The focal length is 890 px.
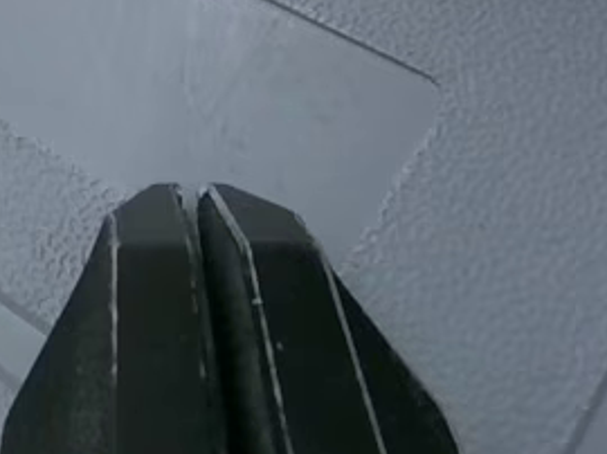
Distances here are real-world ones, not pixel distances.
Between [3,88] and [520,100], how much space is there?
2.46 inches

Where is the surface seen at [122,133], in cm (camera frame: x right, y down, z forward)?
(-2.2, -1.1, 10.6)

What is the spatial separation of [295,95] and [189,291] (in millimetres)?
44

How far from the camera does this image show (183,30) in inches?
4.35

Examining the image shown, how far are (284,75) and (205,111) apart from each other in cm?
1.1

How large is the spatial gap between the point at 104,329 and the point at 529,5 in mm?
70

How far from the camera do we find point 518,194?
0.10 metres

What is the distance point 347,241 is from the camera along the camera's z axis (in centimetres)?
10.2

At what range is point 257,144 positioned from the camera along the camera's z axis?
10.6 centimetres

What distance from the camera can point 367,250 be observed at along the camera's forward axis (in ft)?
0.33

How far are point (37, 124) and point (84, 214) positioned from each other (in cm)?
1.4

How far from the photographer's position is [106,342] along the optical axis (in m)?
0.07

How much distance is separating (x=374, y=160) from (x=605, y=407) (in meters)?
0.04

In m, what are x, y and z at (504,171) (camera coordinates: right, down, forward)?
(0.022, -0.006, 0.104)

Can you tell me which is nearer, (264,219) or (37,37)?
(264,219)

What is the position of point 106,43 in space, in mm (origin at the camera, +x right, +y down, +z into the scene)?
(-25, -23, 110)

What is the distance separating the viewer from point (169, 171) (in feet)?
0.34

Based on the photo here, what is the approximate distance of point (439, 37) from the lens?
0.11m

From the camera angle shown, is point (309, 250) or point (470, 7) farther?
point (470, 7)

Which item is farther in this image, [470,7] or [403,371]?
[470,7]

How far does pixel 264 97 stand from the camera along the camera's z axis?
0.354 ft
